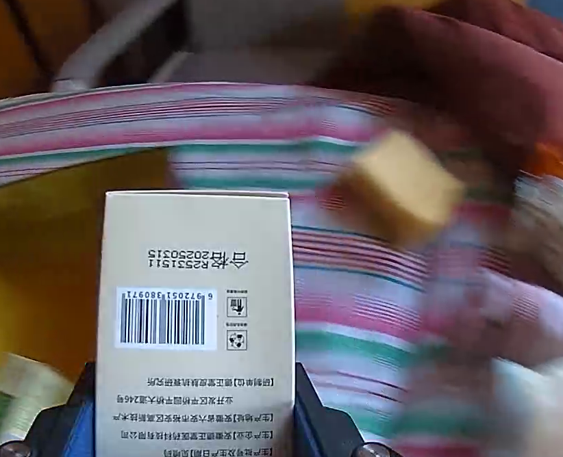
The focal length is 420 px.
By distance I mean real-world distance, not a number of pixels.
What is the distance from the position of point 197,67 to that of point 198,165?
24.46 inches

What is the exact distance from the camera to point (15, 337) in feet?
0.87

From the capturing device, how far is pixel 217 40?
36.57 inches

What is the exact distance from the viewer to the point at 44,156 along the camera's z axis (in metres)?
0.42

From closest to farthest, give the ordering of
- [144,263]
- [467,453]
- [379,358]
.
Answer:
1. [144,263]
2. [467,453]
3. [379,358]

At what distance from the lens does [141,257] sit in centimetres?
9.3

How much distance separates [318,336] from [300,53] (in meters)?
0.77

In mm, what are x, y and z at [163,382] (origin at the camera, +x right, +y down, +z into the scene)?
(-24, 32, 82)

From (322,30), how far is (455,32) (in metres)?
0.57

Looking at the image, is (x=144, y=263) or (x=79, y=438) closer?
(x=79, y=438)

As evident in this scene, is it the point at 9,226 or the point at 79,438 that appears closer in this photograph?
the point at 79,438

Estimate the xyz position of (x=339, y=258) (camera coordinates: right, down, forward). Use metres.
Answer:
(0.039, 0.020, 0.279)

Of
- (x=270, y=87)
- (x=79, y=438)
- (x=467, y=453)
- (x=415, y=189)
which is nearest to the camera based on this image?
(x=79, y=438)

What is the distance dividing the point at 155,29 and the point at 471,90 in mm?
906

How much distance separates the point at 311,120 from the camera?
0.38 metres

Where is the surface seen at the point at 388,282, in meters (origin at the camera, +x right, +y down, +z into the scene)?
(0.072, 0.034, 0.273)

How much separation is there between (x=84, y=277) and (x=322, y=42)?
759mm

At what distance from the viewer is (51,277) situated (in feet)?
0.98

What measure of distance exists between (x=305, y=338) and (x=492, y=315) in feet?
0.37

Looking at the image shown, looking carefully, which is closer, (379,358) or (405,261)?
(379,358)

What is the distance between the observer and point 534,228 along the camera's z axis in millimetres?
236

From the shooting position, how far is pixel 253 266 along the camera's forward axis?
0.10m

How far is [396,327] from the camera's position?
0.839ft
